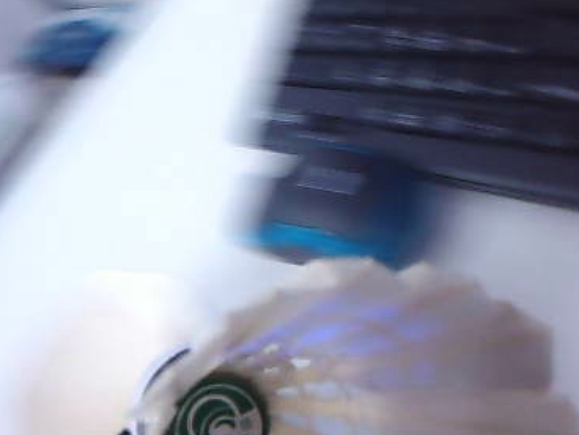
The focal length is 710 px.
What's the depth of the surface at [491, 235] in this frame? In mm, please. The camera is 298 mm from the surface at [491, 235].
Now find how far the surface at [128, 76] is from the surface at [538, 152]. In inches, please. Roughly 13.7 in.
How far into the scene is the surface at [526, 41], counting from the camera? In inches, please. Its depth is about 11.8 in.
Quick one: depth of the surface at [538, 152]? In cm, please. That's 28.5 cm.
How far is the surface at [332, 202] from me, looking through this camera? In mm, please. 299 mm, roughly.
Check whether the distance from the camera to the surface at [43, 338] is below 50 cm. Yes.
